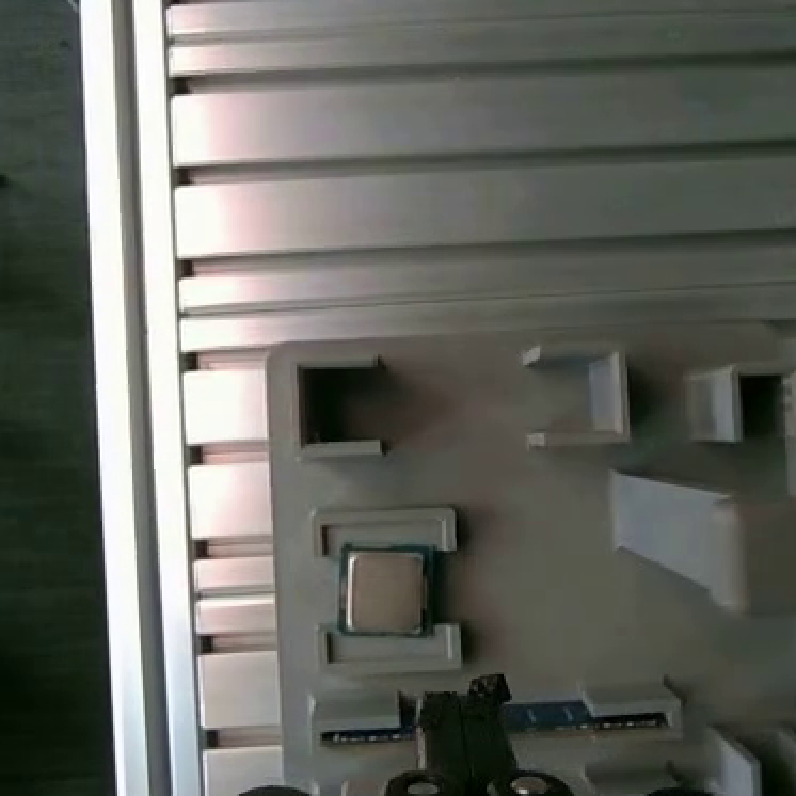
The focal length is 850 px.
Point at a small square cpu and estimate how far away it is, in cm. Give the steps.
Pixel: (383, 581)
Edges: (340, 590), (430, 590)
Apparent span = 430 - 340 = 90 px
Real span ≈ 3.6 cm
Distance from the camera = focal length × real span / apparent span = 850 × 3.6 / 90 = 34.0 cm
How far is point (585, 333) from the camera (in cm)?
36.3
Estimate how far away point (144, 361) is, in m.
0.368
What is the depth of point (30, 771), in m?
1.186
